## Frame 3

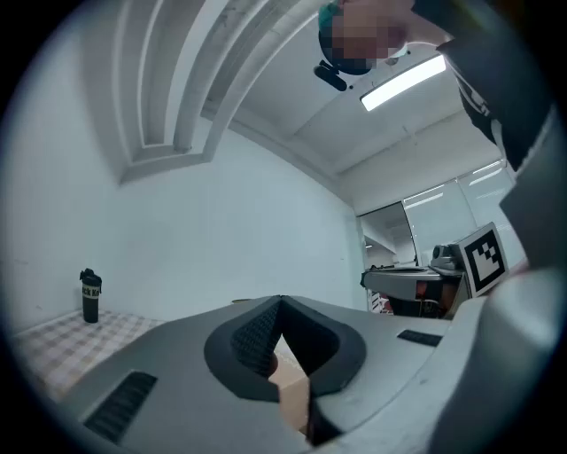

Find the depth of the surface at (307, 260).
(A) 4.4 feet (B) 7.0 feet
A
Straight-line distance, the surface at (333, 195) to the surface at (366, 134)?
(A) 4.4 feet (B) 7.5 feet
A
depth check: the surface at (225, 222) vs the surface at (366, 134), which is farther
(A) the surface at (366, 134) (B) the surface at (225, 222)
A
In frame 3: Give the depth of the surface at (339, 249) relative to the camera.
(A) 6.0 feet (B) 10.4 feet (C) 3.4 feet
A
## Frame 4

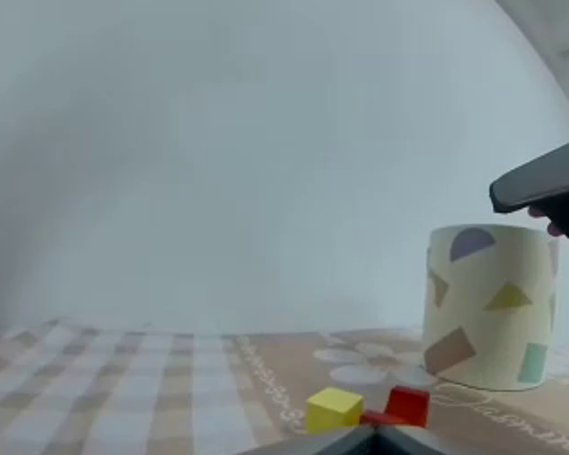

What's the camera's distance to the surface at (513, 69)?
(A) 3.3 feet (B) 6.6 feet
A
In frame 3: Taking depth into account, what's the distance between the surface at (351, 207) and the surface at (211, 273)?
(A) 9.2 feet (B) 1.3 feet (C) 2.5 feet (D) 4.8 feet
A
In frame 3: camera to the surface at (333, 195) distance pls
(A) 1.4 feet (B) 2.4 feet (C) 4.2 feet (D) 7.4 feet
D
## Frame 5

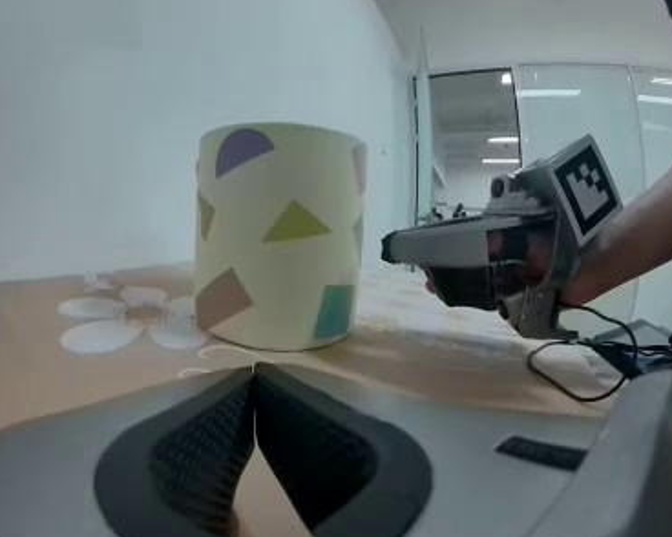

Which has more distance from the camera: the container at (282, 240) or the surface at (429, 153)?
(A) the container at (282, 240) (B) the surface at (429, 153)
B
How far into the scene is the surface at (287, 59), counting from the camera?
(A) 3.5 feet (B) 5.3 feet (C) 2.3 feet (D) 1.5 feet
C
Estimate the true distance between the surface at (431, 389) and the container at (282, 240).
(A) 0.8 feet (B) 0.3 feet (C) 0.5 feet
C
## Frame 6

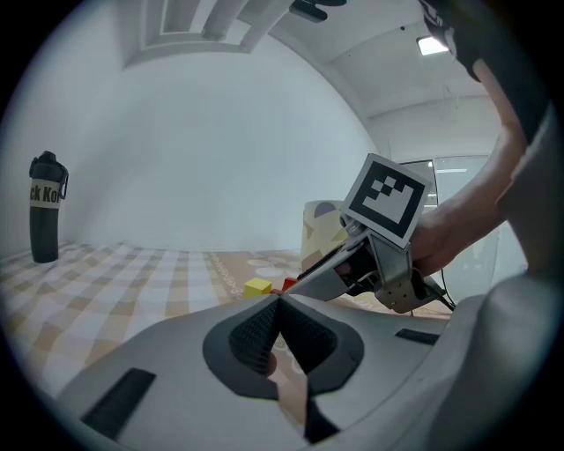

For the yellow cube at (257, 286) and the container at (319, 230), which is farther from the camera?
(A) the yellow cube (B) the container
B
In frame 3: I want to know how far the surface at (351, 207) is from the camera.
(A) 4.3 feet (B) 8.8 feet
B
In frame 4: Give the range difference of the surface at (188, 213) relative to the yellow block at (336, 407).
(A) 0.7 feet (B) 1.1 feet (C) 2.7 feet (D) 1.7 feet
B
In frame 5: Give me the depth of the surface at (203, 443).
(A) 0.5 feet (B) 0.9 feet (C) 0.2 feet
C
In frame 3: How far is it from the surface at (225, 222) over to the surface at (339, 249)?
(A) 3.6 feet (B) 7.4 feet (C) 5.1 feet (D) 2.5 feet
C
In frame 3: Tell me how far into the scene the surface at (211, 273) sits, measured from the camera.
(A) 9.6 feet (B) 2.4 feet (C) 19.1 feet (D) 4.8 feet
B
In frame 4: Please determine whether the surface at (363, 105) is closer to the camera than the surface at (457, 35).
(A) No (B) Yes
B
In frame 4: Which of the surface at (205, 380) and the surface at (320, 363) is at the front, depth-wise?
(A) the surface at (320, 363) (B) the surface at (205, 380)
B
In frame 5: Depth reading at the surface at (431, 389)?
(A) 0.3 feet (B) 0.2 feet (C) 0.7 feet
C
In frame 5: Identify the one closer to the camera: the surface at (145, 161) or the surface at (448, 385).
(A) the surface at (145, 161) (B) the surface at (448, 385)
B
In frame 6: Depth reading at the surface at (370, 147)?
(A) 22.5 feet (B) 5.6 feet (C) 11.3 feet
B
